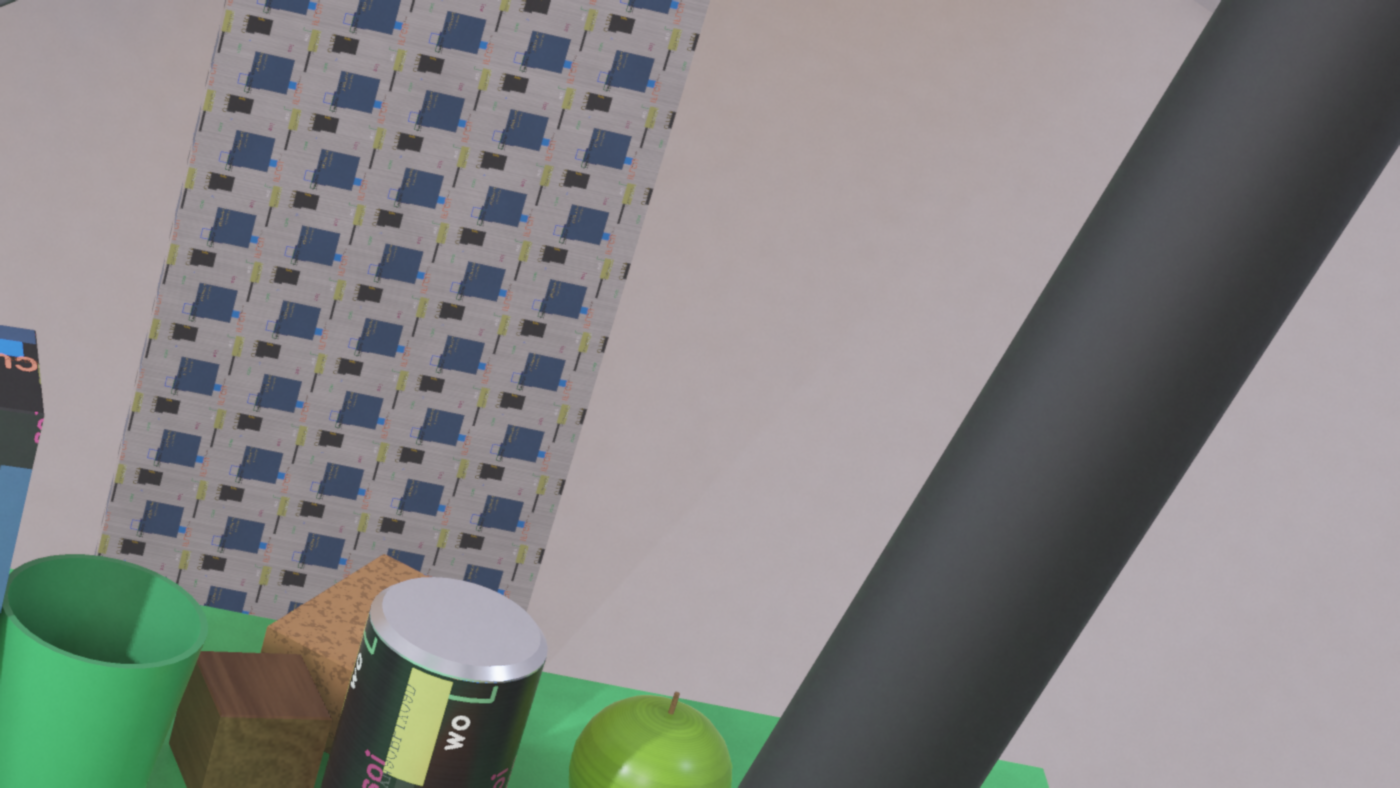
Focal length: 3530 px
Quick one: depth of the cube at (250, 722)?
roughly 144 centimeters
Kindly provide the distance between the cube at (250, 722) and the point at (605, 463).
roughly 220 centimeters
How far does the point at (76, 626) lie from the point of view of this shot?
roughly 141 centimeters
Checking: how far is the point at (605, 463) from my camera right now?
roughly 364 centimeters
